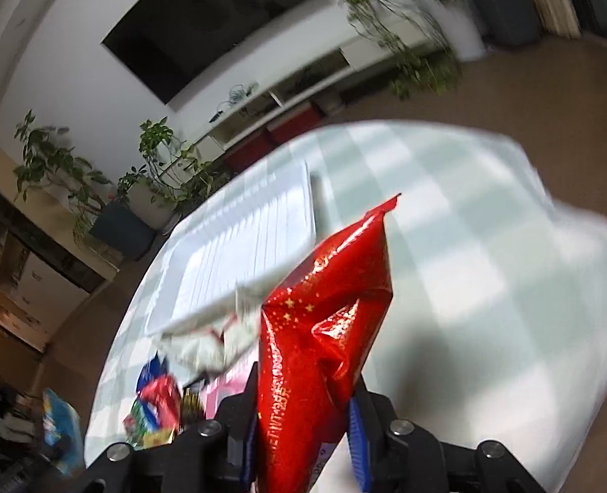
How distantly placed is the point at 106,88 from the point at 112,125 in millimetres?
312

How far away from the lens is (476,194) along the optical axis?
24.4 centimetres

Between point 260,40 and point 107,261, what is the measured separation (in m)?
2.451

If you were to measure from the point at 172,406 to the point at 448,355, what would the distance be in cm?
24.8

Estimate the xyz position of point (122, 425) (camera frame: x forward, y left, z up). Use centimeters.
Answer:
(32.0, 25.4, -23.7)

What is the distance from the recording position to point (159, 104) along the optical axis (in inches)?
76.38

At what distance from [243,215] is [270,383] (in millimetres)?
411

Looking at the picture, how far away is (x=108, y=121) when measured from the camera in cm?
192.7

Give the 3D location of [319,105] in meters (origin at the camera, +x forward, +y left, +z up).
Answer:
(1.946, -0.109, 0.962)

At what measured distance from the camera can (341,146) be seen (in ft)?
1.483

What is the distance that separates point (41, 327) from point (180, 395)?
477.7 cm

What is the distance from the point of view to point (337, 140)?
476mm

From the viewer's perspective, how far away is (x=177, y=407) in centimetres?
24.9

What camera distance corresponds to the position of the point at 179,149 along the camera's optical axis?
210.1cm

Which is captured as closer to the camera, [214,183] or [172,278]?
[172,278]

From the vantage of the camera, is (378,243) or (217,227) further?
(217,227)

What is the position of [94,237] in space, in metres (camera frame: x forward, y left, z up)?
(2.481, 2.004, 0.154)

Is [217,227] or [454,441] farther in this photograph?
[217,227]

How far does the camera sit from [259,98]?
1.930 m

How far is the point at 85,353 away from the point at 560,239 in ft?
9.865

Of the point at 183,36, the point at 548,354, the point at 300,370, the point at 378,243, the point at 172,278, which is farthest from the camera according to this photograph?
the point at 183,36

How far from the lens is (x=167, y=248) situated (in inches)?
25.39

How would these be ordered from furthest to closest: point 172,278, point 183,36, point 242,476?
1. point 183,36
2. point 172,278
3. point 242,476
